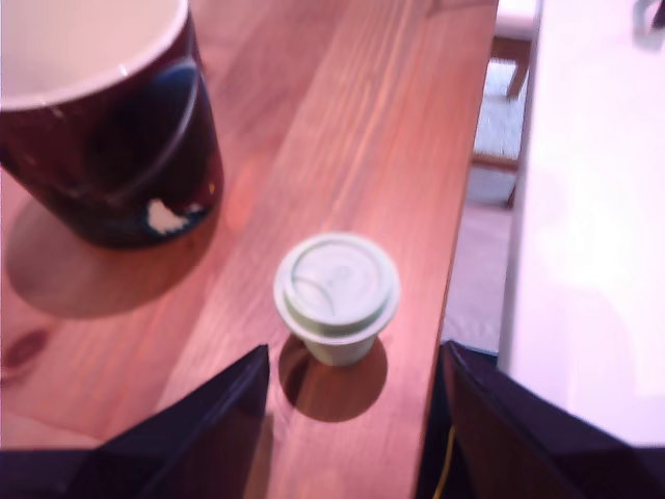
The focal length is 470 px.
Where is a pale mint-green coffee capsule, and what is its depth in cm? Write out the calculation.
Location: (336, 293)
Opposite edges: (282, 259), (383, 326)
Apparent size = √((383 − 282)² + (326 − 259)²) = 121 px
Real size ≈ 3.6 cm
Distance = focal length × real size / apparent size = 470 × 3.6 / 121 = 14.0 cm
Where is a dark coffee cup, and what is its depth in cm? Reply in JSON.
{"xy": [105, 145], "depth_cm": 13.8}
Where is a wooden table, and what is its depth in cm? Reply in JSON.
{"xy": [353, 125], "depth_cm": 22.5}
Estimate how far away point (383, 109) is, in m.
0.231
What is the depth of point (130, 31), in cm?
18.0
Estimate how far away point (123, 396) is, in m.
0.157
